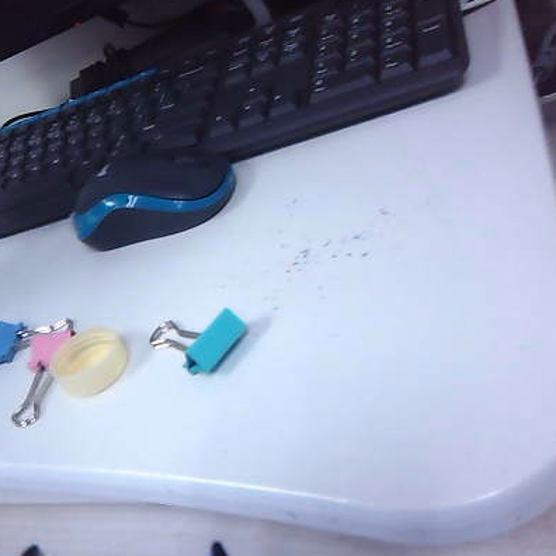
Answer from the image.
With x counting up from the image's left edge, would assigning the mouse's x to the blue clip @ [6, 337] by mistake give an x that is too small or too large?
too large
Using the usual image convention with the origin at the top-left corner, which has a greater row index: the blue clip or the mouse?
the blue clip
From the camera's view, which side of the blue clip, right or left, is farther from the gripper?
left
Where should a robot be, right or left of the mouse, to pull it away from the side edge of the picture it's nearest?
right
Measuring in pixels up from the bottom edge of the photo, is the mouse at a lesser height than the blue clip?
no
